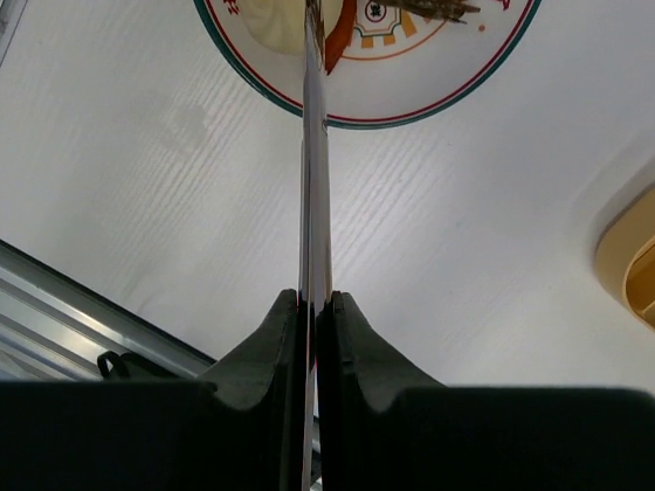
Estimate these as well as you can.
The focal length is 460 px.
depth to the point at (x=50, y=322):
35 centimetres
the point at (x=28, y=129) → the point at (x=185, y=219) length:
12 centimetres
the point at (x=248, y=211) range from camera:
32 centimetres
